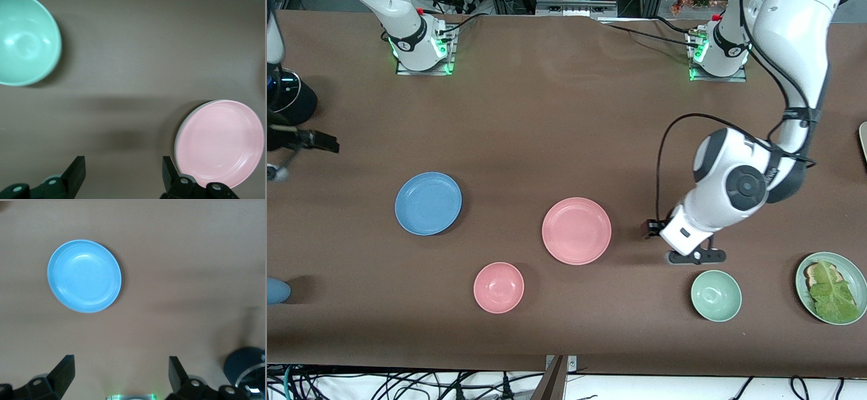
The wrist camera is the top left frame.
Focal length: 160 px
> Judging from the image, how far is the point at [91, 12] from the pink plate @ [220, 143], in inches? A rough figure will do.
15 in or so.
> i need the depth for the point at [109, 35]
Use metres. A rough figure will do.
Roughly 0.30 m from the viewpoint.
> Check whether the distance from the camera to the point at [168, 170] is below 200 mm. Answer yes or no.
Yes.
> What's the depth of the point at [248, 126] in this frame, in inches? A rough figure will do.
I'd say 14 in.
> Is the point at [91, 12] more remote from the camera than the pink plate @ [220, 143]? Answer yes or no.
No.
